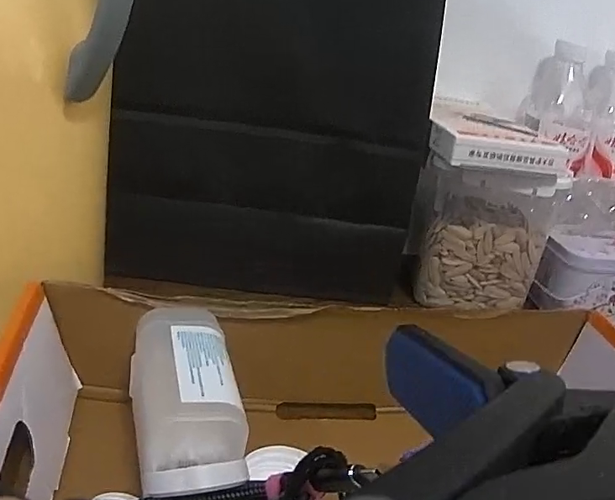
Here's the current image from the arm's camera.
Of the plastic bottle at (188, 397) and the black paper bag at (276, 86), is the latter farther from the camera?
Yes
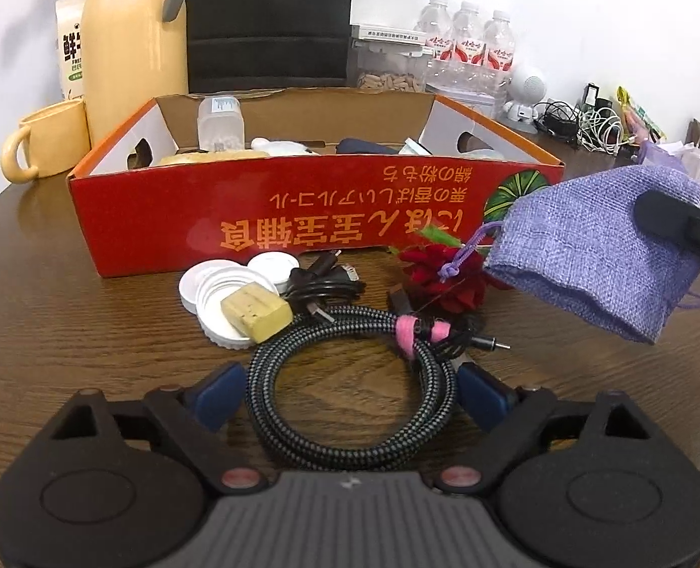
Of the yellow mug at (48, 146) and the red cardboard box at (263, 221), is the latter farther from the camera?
No
